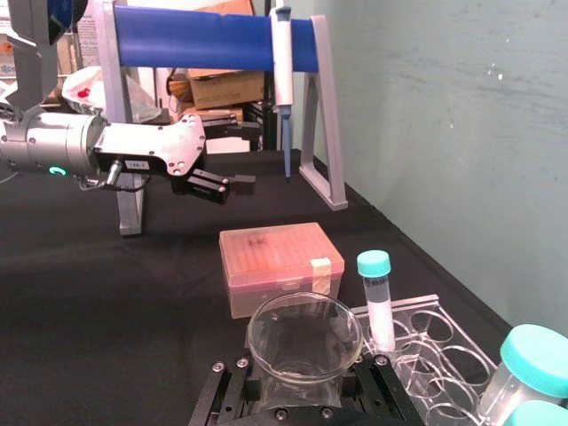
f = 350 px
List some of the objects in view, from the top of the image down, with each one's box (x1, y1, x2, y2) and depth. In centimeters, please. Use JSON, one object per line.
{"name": "white plastic bag", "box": [62, 67, 161, 123], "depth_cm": 113.1}
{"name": "cardboard box", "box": [190, 71, 264, 109], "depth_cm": 187.0}
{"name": "plastic tube with teal cap", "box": [357, 250, 395, 352], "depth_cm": 23.1}
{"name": "plastic tube with teal cap", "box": [477, 324, 568, 426], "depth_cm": 16.4}

